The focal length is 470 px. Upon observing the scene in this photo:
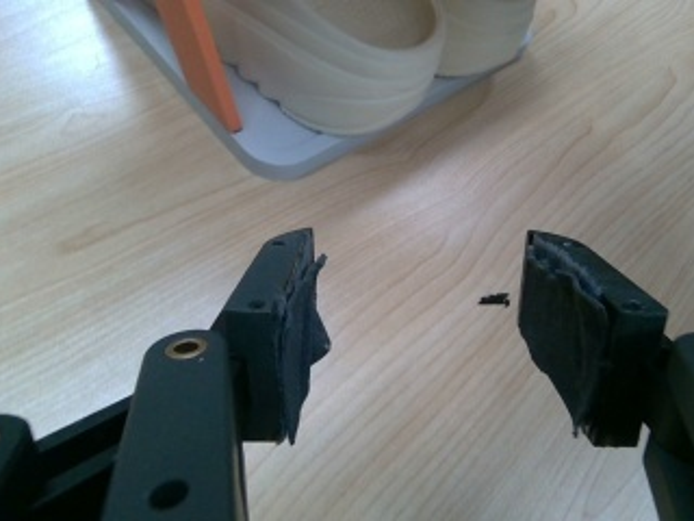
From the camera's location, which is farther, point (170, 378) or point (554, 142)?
point (554, 142)

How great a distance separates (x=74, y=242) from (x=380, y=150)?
155 millimetres

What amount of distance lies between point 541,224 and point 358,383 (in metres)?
0.142

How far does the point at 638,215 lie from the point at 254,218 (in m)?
0.232

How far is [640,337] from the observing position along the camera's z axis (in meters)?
0.070

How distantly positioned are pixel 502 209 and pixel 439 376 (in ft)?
0.352

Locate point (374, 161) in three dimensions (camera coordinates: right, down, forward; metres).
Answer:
(0.015, -0.054, 0.257)

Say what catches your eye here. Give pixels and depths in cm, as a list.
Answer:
- table (44, 196): 20.9 cm

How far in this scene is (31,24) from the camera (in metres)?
0.253

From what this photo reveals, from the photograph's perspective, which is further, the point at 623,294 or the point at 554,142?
the point at 554,142

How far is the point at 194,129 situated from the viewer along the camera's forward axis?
24.2 cm

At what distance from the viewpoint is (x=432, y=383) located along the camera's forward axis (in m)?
0.204

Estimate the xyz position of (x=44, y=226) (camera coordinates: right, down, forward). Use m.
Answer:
(-0.126, -0.014, 0.203)

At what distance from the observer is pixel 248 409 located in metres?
0.079

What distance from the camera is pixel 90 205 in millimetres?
211

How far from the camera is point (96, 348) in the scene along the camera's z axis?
18.4 cm

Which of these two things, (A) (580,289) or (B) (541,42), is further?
(B) (541,42)

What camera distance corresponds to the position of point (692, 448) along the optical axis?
0.063 metres
